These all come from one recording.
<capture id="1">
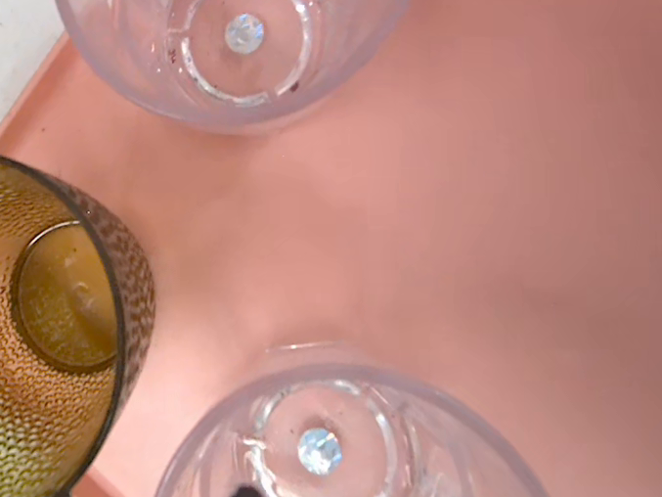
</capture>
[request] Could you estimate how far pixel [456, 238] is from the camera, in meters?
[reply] I'd say 0.235 m.
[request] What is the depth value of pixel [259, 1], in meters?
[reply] The depth is 0.227 m.
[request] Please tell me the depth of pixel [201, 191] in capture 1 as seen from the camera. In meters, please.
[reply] Its depth is about 0.227 m.
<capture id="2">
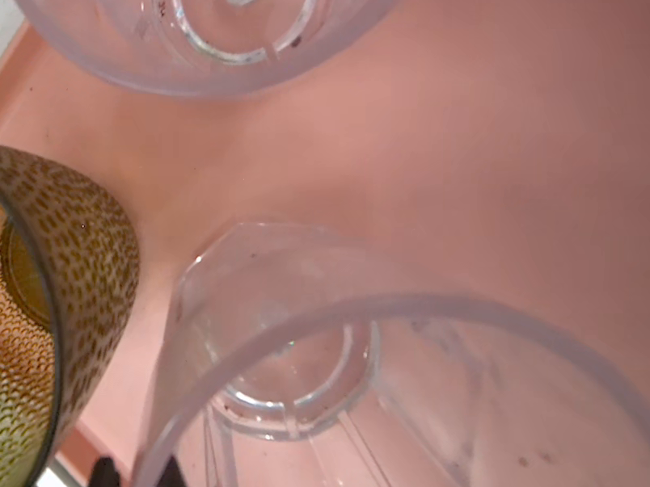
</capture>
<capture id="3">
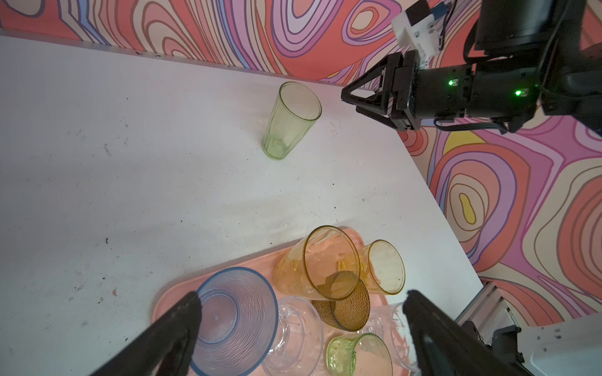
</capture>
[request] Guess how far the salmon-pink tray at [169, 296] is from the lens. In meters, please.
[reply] Approximately 0.284 m.
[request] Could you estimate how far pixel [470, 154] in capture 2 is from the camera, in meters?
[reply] I'd estimate 0.182 m.
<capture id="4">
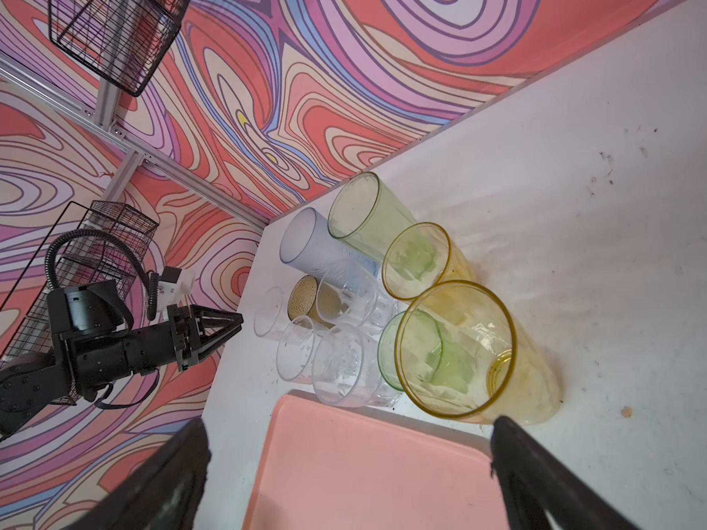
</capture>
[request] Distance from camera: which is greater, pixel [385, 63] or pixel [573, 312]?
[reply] That's pixel [385, 63].
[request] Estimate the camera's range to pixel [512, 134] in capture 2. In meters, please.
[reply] It's 0.182 m away.
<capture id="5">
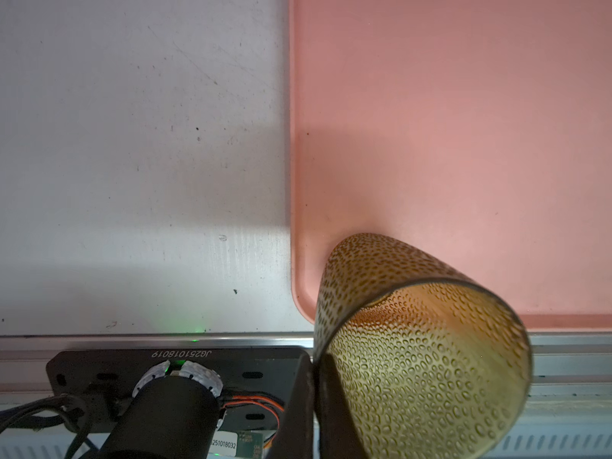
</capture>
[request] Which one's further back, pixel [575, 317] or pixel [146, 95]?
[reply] That would be pixel [575, 317].
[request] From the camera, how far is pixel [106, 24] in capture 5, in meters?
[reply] Roughly 0.144 m from the viewpoint.
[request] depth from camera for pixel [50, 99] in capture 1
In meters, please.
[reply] About 0.221 m.
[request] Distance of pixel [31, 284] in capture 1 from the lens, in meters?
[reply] It's about 0.221 m away.
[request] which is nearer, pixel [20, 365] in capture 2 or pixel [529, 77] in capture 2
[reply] That would be pixel [20, 365] in capture 2.
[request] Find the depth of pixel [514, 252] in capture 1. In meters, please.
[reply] It's about 0.237 m away.
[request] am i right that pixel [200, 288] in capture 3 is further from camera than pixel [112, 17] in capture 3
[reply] nope
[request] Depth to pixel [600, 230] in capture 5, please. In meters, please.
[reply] About 0.174 m.
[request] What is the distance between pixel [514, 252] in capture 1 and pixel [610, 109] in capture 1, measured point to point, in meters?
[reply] My estimate is 0.053 m.
